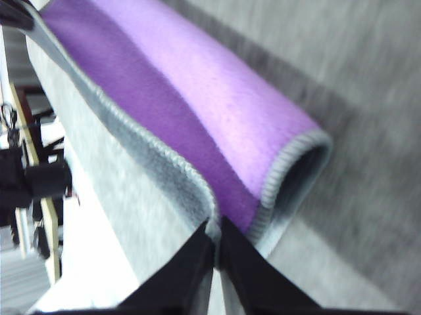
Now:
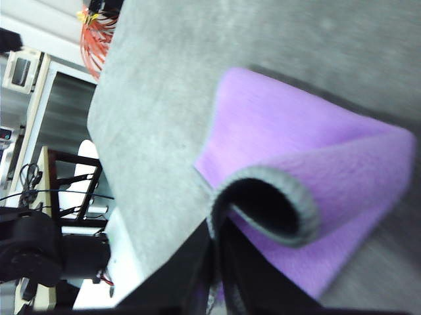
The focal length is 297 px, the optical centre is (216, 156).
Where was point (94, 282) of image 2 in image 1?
[66, 196]
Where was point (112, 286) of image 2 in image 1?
[78, 197]
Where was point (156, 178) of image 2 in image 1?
[79, 101]
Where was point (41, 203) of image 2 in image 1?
[23, 139]
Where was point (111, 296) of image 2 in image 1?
[79, 205]
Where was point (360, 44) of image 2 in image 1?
out of view
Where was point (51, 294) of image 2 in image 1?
[52, 214]
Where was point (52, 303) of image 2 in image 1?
[54, 220]
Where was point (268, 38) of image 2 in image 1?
out of view
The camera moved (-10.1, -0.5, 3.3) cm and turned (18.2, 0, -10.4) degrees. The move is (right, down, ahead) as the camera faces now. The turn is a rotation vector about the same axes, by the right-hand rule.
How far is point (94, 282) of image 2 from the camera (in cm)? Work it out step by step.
Match in image 1: (66, 196)
Lens distortion: small
Corrected for the turn = (66, 196) rotated by (-18.2, 0, 10.4) degrees = (39, 268)
Parallax in x = 39 - 94 = -55 px
Pixels from centre = 39 - 216 = -177 px
Depth = (focal length * move right - pixels from centre * move ahead) / parallax = (297 * (-10.1) - (-177) * 3.3) / (-55) = (-2999.7 - (-584.1)) / (-55) = -2415.6 / (-55) = 43.9 cm
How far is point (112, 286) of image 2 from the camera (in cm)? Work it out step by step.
Match in image 1: (78, 197)
Lens distortion: small
Corrected for the turn = (78, 197) rotated by (-18.2, 0, 10.4) degrees = (51, 271)
Parallax in x = 51 - 112 = -61 px
Pixels from centre = 51 - 216 = -165 px
Depth = (focal length * move right - pixels from centre * move ahead) / parallax = (297 * (-10.1) - (-165) * 3.3) / (-61) = (-2999.7 - (-544.5)) / (-61) = -2455.2 / (-61) = 40.2 cm
